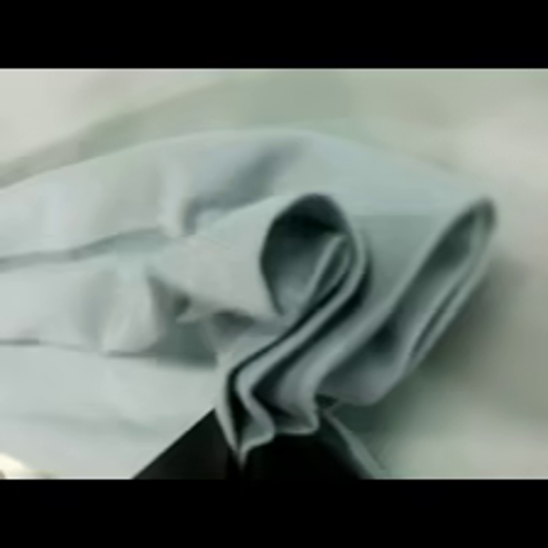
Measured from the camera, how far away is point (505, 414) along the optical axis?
6.30 inches

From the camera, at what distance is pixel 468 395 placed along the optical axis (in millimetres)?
166

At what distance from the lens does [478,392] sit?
0.535ft

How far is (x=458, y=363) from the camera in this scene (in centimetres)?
16.4

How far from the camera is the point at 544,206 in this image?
0.409 feet
